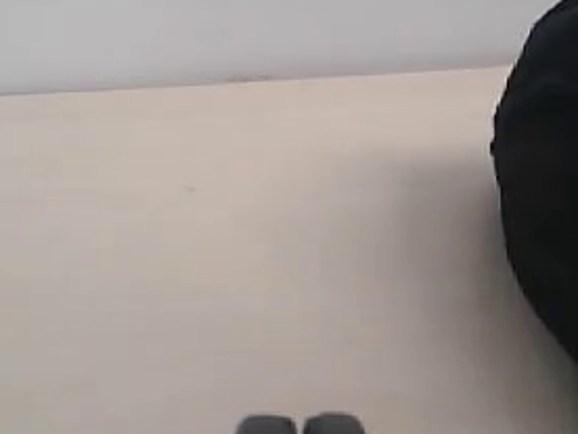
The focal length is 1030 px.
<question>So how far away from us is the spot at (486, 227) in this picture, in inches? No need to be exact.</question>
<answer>22</answer>
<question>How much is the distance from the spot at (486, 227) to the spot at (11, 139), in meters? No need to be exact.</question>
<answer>0.29</answer>
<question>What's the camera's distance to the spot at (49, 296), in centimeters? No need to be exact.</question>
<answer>49</answer>
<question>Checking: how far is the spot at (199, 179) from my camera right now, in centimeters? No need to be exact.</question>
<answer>59</answer>
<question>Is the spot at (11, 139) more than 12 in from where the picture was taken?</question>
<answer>Yes</answer>
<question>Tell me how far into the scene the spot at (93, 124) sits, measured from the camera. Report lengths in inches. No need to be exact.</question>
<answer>25</answer>
